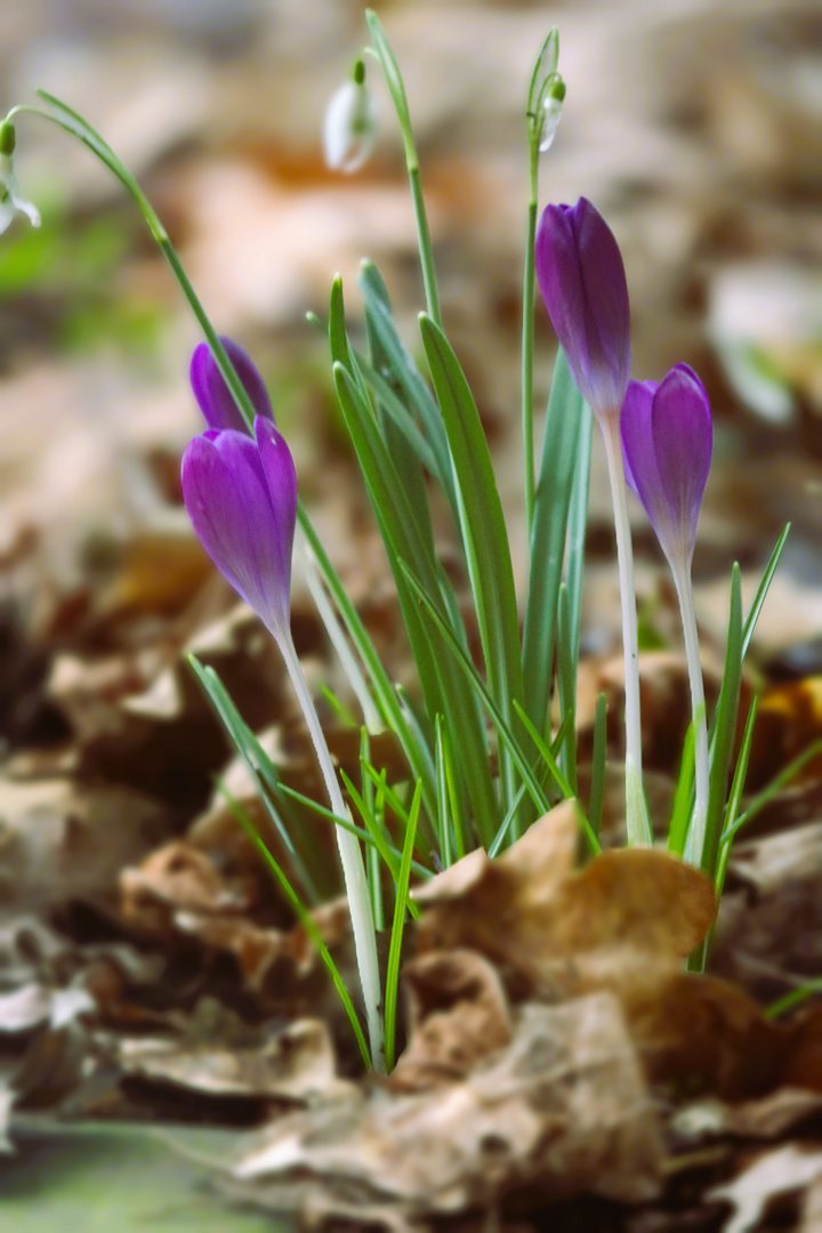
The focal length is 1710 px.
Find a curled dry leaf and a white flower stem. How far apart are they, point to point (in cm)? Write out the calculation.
Curled dry leaf: pixel (478, 1130), depth ≈ 27.9 cm
White flower stem: pixel (347, 859), depth ≈ 30.4 cm
Gap across the image ≈ 4.7 cm
Depth gap = 30.4 - 27.9 = 2.5 cm
Straight-line distance = √(gap across the image² + depth gap²) = √(4.7² + 2.5²) = 5.3 cm
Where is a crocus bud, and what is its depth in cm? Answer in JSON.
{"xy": [587, 301], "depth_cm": 29.0}
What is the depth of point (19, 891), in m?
0.41
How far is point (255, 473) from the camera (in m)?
0.29
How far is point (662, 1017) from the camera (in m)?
0.29
